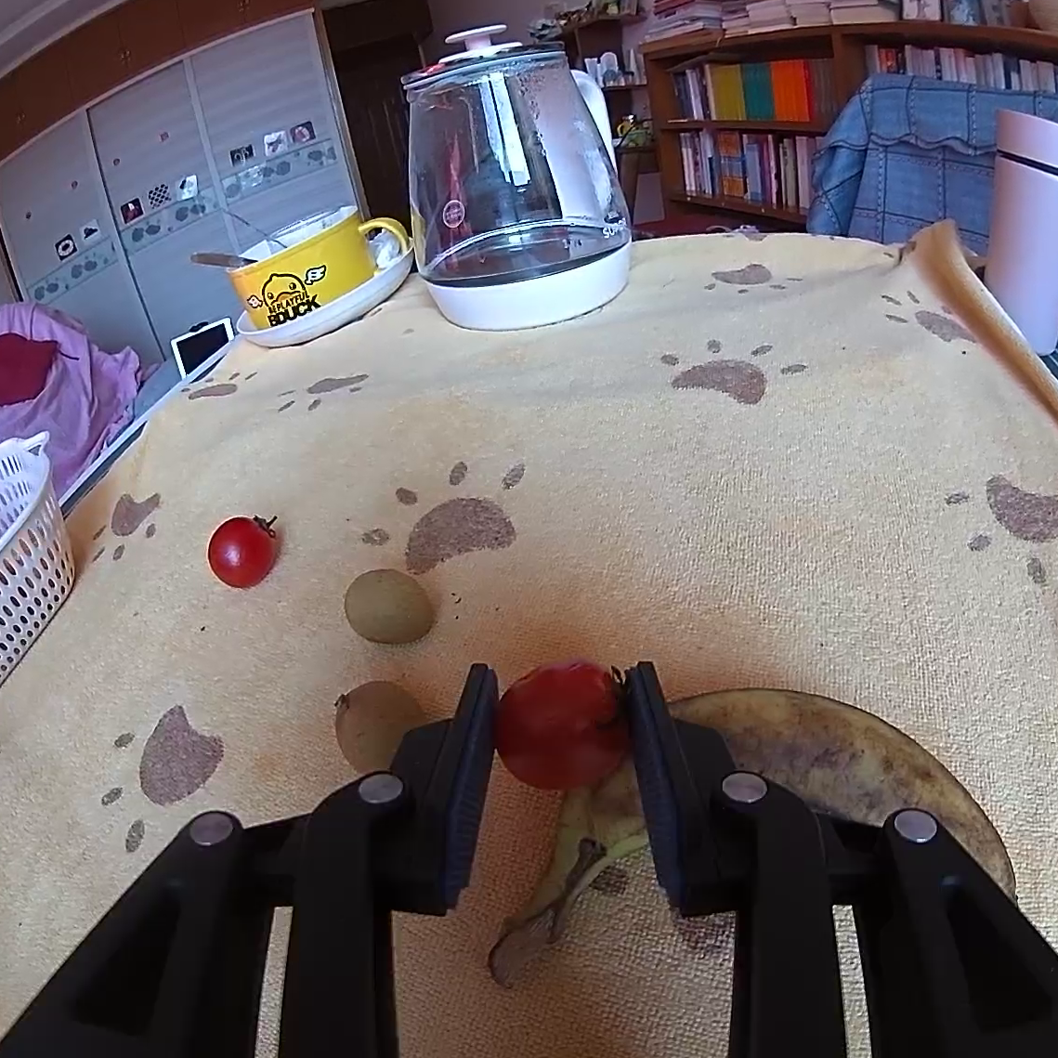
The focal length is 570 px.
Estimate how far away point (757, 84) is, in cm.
116.7
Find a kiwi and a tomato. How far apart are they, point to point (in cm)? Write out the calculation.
Kiwi: at (388, 607), depth ≈ 17.2 cm
Tomato: at (558, 724), depth ≈ 10.8 cm
Offset in the image plane ≈ 5.5 cm
Depth offset = 17.2 - 10.8 = 6.4 cm
Straight-line distance = √(offset in the image plane² + depth offset²) = √(5.5² + 6.4²) = 8.4 cm
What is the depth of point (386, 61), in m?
3.663
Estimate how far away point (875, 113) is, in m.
0.730
